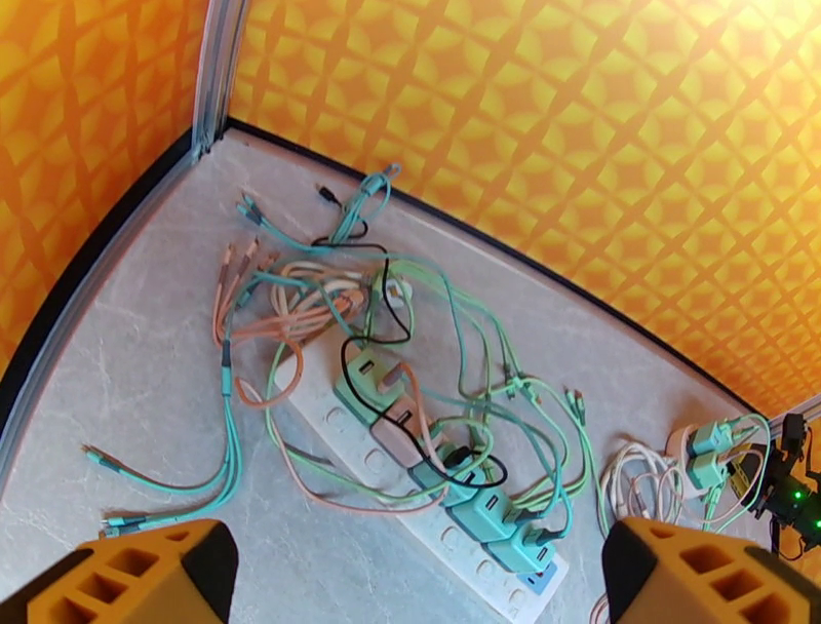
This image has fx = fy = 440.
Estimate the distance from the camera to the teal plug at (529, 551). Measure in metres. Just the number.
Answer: 0.271
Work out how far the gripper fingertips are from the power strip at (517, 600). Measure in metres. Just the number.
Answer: 0.278
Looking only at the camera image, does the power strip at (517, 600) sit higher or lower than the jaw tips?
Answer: lower
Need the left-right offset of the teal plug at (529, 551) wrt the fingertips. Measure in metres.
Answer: 0.081 to the right
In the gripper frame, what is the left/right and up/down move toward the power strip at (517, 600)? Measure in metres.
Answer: 0.083 to the right / 0.246 down
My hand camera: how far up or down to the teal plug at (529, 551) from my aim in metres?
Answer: 0.181 down
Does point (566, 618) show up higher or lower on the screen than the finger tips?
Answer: lower
